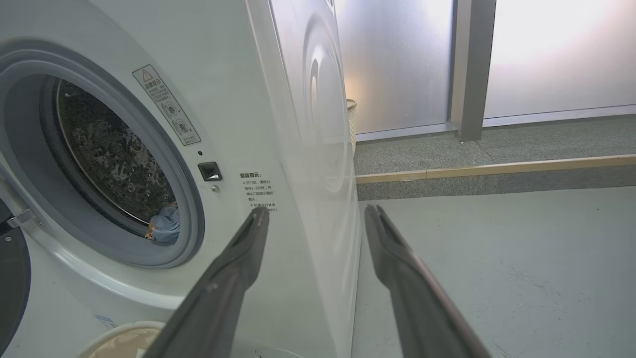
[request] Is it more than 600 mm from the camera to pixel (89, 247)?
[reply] Nope.
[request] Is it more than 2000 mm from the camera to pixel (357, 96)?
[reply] Nope.
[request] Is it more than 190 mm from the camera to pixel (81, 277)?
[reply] Yep.
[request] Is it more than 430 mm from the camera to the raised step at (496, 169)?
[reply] Yep.
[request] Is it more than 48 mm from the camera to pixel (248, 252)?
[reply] Yep.
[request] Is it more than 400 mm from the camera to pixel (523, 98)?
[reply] Yep.
